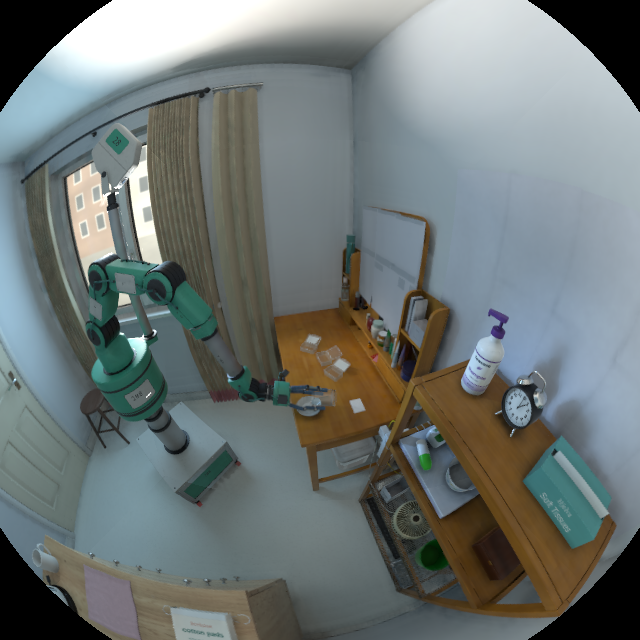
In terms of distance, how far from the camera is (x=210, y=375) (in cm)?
163.0

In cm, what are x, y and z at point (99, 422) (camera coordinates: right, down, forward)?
(-199.3, 92.7, 123.8)

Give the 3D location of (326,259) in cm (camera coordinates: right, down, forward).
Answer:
(4.4, -40.9, 151.7)

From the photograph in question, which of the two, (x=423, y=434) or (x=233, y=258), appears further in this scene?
(x=233, y=258)

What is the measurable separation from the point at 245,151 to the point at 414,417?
1649 millimetres

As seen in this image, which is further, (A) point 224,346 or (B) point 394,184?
(B) point 394,184

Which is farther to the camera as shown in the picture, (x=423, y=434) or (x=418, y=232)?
(x=418, y=232)

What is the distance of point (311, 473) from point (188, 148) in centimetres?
187.6

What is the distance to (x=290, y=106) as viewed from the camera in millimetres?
934

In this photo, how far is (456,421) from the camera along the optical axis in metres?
0.399

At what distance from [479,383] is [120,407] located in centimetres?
131.4

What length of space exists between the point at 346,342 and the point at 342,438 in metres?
0.589

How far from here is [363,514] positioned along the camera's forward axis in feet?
3.405

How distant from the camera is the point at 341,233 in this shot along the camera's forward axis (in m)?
1.447

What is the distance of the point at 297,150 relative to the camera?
110.1 centimetres

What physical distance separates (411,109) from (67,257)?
234.5 cm

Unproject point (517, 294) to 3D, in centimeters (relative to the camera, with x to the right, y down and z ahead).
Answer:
(52.1, -6.7, 44.7)

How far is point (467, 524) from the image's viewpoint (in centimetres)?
36.6

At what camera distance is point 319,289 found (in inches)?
63.72

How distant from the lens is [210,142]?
0.938 metres

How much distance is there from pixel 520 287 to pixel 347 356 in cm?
92.5

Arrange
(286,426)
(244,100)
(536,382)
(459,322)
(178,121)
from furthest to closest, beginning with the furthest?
(286,426) > (244,100) > (178,121) > (459,322) > (536,382)

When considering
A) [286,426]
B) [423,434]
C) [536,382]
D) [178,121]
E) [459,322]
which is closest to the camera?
[536,382]
